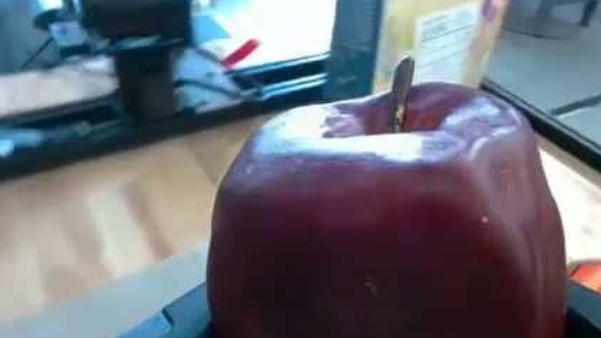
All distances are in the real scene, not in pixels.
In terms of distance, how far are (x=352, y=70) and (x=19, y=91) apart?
1.157 feet

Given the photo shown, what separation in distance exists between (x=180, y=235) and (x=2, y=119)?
0.720 ft

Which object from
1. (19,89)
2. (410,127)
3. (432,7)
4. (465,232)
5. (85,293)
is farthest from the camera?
(19,89)

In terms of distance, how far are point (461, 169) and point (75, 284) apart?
32.3 cm

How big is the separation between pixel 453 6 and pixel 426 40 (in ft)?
0.14

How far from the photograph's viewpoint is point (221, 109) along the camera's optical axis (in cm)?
47.5

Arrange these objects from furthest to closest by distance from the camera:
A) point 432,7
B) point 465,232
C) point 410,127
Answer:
point 432,7
point 410,127
point 465,232

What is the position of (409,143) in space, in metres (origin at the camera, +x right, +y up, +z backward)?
(0.017, 0.004, -0.069)

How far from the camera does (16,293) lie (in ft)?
1.03

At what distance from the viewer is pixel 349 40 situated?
40.5cm

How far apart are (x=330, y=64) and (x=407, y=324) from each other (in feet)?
1.29

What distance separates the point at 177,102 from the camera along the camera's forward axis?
0.46m

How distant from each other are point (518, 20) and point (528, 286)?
3.47 meters

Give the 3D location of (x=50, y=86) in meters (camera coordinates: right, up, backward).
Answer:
(-0.263, 0.086, -0.522)

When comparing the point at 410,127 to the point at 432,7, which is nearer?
the point at 410,127

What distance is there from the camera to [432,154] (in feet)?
0.21

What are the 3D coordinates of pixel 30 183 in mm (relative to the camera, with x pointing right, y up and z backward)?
(-222, -13, -404)

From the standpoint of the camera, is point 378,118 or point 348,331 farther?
point 378,118

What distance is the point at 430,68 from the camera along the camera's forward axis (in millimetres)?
451

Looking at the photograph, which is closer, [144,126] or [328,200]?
[328,200]

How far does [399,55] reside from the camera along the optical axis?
411 mm

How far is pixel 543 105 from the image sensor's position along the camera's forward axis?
7.278 feet

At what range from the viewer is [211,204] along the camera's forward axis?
0.39m
